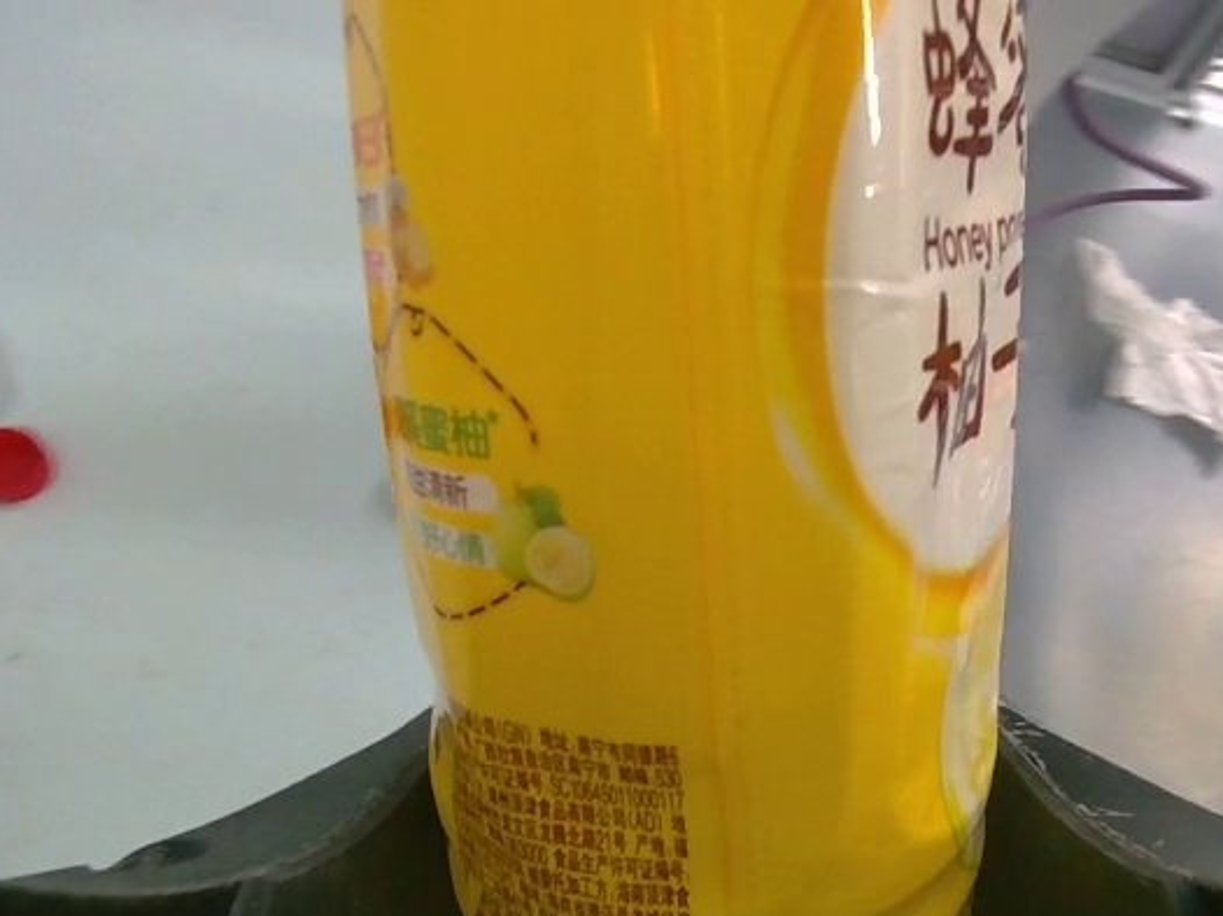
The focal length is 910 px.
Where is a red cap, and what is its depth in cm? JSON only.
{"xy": [15, 460], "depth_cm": 38.3}
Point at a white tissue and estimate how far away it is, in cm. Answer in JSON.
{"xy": [1196, 367], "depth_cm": 54.8}
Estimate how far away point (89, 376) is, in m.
0.41
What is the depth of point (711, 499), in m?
0.07
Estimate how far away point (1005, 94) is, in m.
0.07
